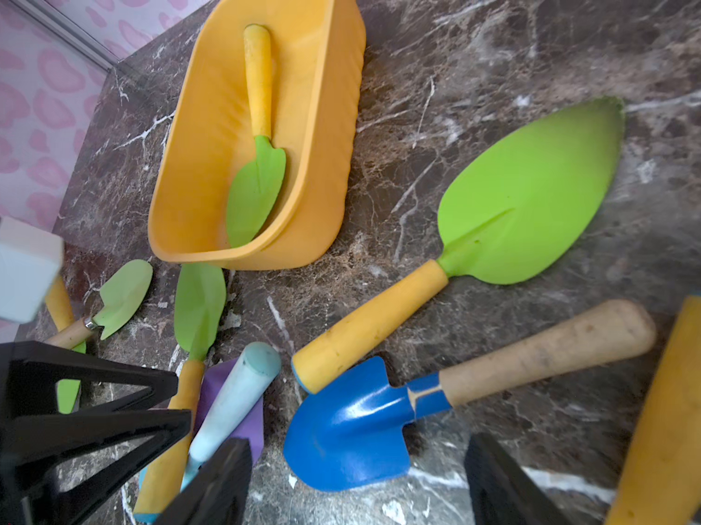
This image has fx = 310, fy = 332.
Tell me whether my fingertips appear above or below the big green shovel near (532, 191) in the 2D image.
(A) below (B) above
A
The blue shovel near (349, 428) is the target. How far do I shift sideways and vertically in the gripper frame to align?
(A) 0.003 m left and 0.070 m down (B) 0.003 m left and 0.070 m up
A
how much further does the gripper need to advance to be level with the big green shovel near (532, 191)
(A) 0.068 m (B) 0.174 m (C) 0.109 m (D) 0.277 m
C
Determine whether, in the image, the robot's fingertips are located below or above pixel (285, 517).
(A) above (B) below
A
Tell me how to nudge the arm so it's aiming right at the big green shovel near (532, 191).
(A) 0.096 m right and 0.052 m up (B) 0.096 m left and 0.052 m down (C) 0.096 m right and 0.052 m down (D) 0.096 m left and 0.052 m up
A
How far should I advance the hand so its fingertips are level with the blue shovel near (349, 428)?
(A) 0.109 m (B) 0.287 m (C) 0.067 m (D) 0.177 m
C
